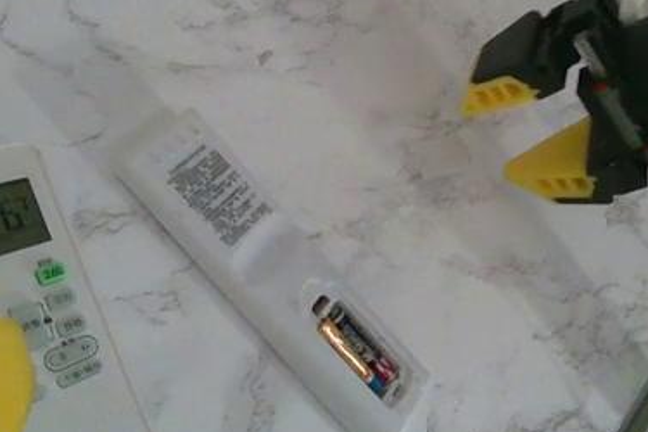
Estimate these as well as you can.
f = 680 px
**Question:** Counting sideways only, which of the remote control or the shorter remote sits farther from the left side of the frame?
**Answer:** the remote control

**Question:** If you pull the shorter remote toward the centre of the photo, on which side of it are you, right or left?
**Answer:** right

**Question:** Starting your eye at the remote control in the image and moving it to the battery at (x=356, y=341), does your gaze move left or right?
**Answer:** right

